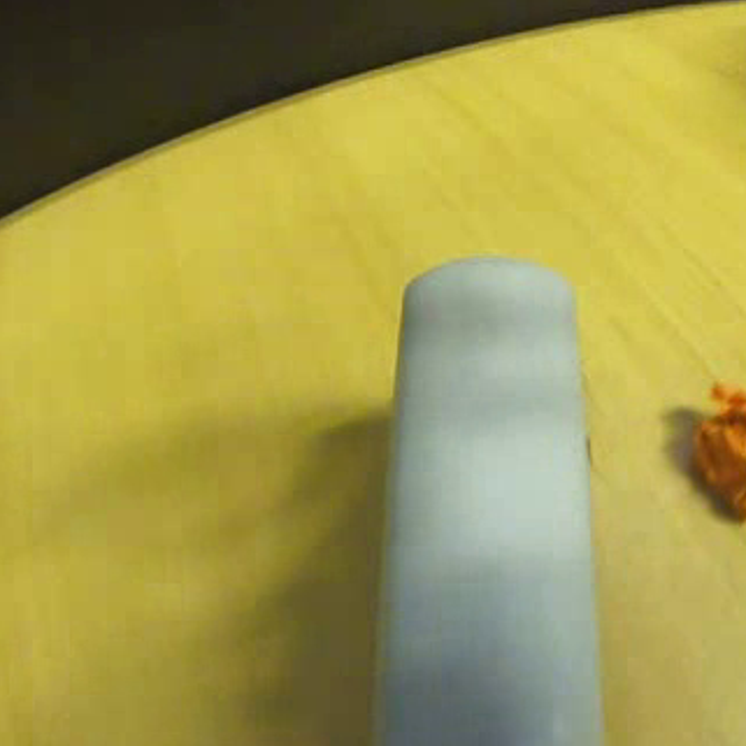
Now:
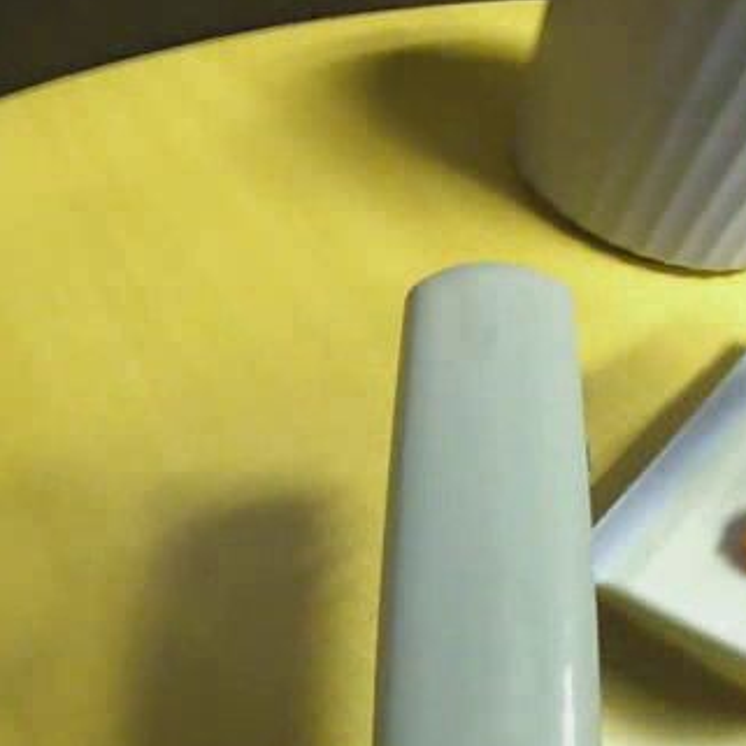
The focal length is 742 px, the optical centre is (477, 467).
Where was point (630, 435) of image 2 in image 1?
out of view
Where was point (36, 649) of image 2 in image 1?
out of view
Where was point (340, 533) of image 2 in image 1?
out of view
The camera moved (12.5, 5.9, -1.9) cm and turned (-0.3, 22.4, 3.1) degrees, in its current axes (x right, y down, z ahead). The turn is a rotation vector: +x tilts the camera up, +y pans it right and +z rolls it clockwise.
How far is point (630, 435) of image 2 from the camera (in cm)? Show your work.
In image 1: out of view, so can't triangulate
Depth by eye: about 33.0 cm
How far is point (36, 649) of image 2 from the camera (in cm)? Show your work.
In image 1: out of view, so can't triangulate
Depth by eye: about 23.3 cm
